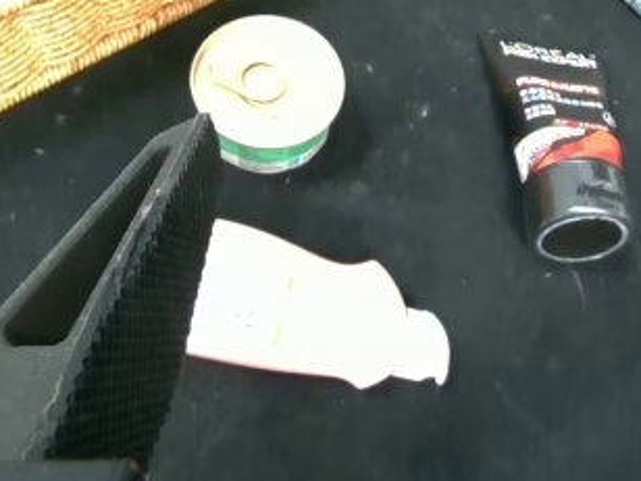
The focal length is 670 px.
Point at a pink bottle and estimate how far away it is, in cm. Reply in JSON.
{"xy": [304, 323], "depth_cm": 26.0}
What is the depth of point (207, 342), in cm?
25.2
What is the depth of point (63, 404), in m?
0.067
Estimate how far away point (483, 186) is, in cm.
33.4
